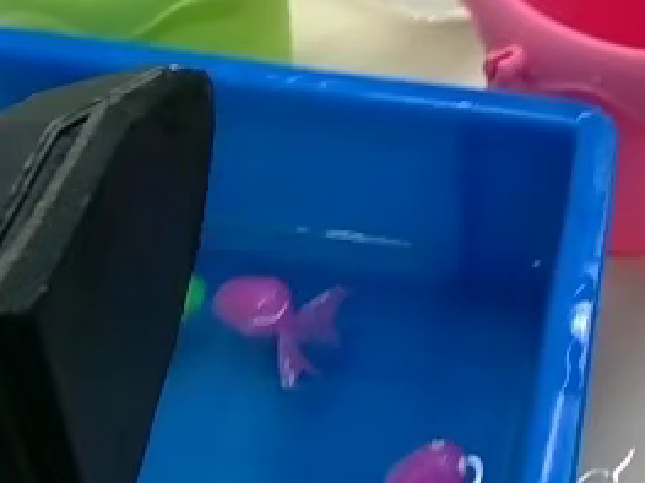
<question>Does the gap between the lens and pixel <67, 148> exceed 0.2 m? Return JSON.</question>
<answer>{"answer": false}</answer>
